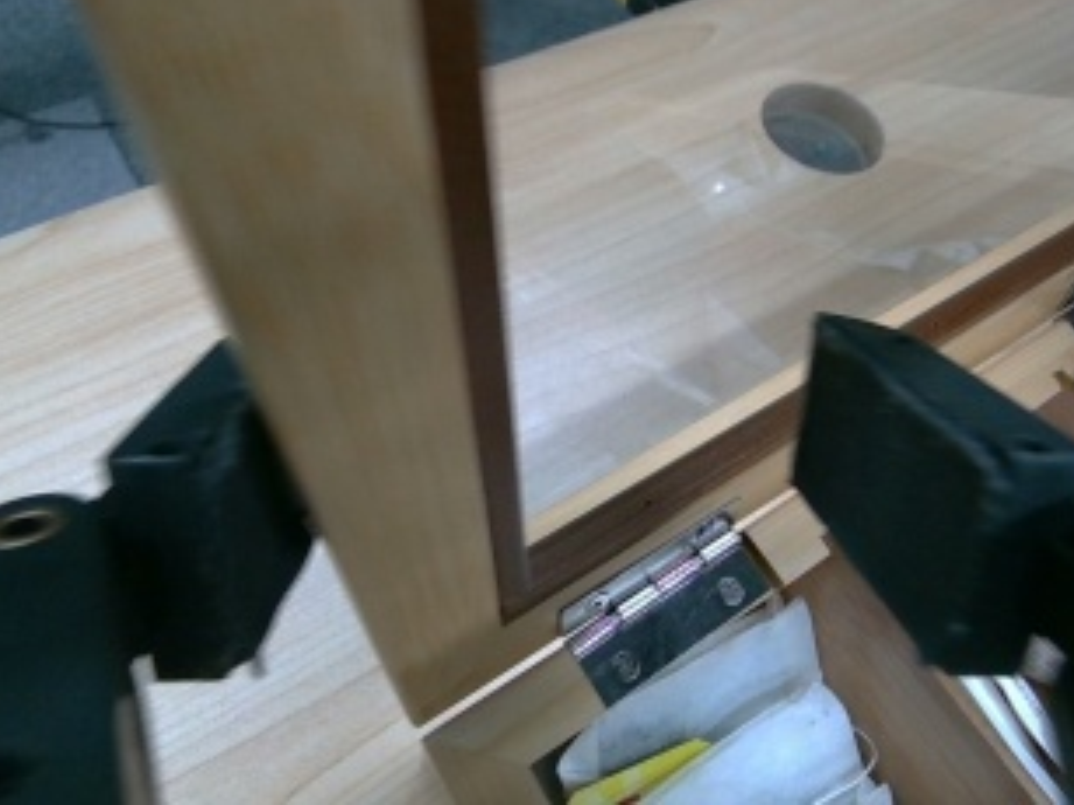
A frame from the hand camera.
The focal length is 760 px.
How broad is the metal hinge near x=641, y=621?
1.7 cm
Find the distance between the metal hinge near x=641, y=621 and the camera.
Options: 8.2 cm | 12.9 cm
12.9 cm
